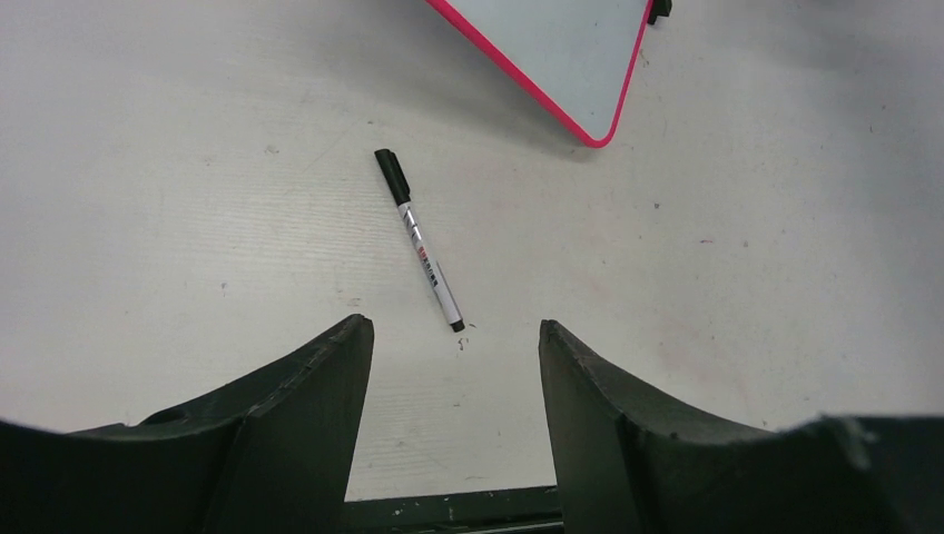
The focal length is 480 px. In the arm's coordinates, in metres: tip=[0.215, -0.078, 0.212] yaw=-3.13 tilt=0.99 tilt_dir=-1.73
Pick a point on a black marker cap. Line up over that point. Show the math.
Black marker cap: pixel (387, 161)
Spot straight below the gripper: (391, 319)
Offset right in the picture ≈ -0.007 m
Offset up in the picture ≈ 0.111 m
Picture right, in the arm's axes = (cos(yaw), sin(yaw)) = (cos(-3.13), sin(-3.13)) = (-1.000, -0.012)
Picture up, in the arm's axes = (-sin(yaw), cos(yaw)) = (0.012, -1.000)
Move = offset right * picture right + offset up * picture up = -0.007 * (-1.000, -0.012) + 0.111 * (0.012, -1.000) = (0.008, -0.111) m
New position = tip + move = (0.215, -0.078) + (0.008, -0.111) = (0.223, -0.189) m
Length of the move = sqrt(0.008^2 + (-0.111)^2) = 0.111 m
Lined up already (within 0.02 m)? 0.111 >= 0.02, so no
